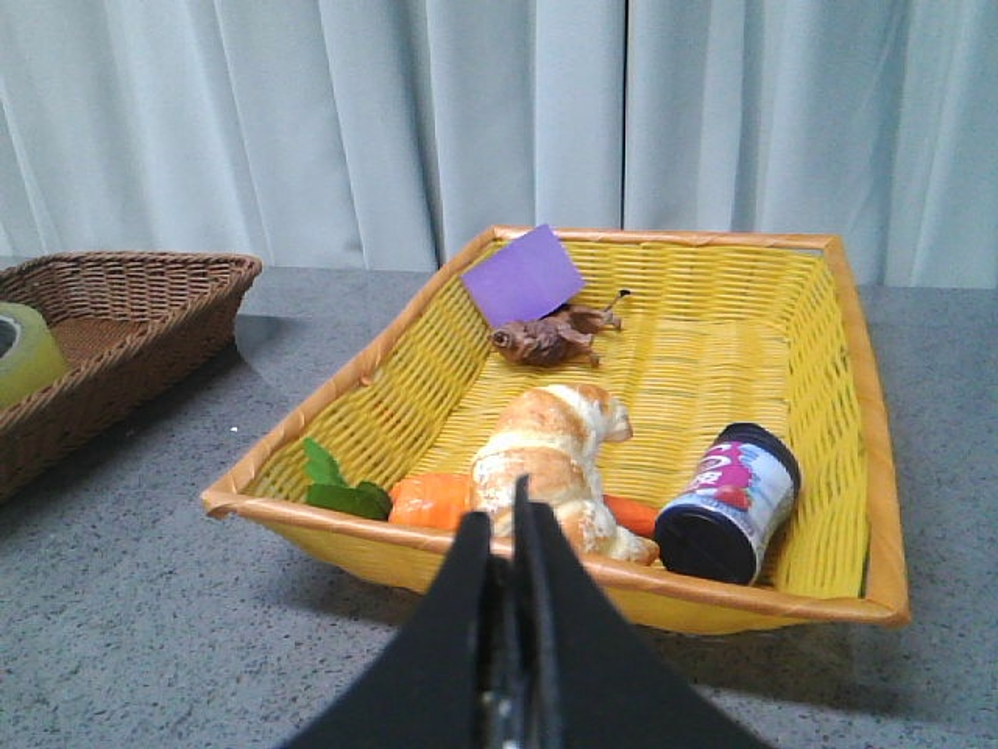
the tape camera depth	50 centimetres
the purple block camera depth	57 centimetres
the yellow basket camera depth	59 centimetres
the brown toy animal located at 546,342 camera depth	54 centimetres
